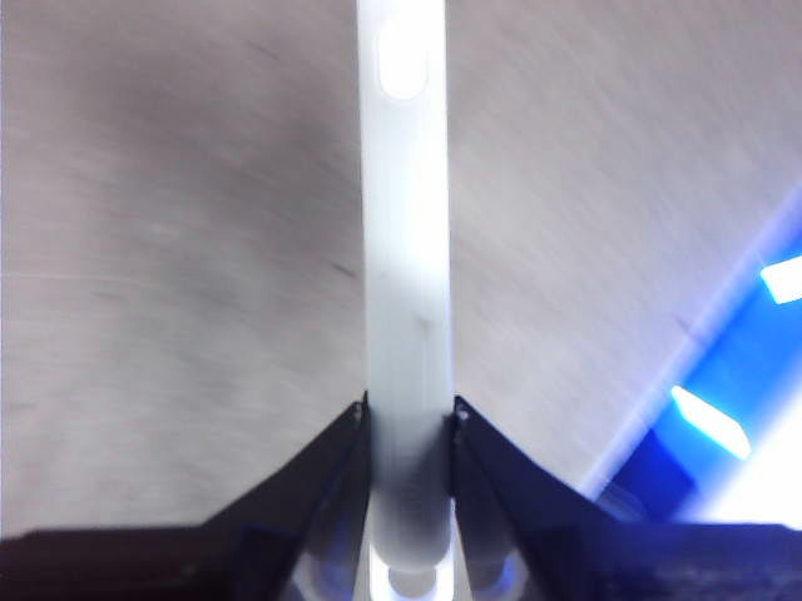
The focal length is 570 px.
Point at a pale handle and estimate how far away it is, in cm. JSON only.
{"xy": [407, 277], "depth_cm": 11.2}
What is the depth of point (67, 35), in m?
0.306
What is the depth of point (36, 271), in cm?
30.1
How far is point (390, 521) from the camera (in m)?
0.116
